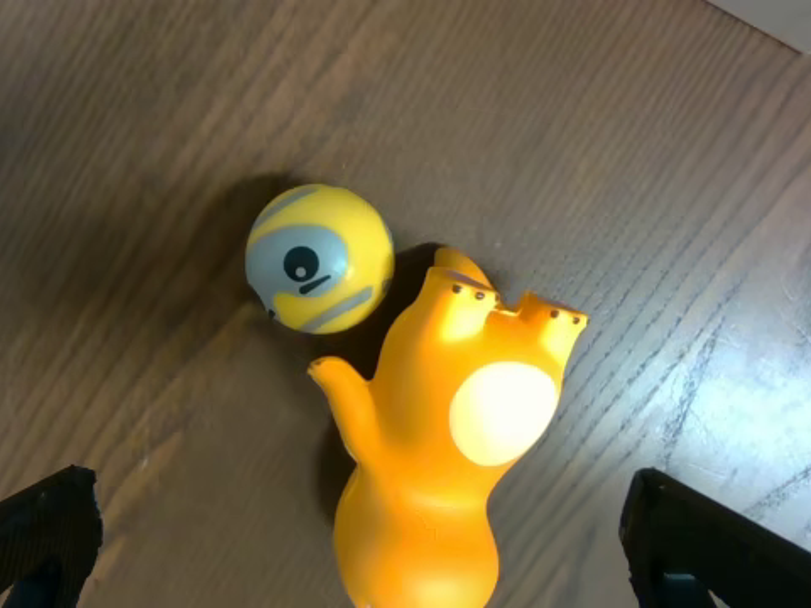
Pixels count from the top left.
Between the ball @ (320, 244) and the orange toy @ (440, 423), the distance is 7.4 centimeters.
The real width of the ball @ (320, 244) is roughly 5.5 centimeters.
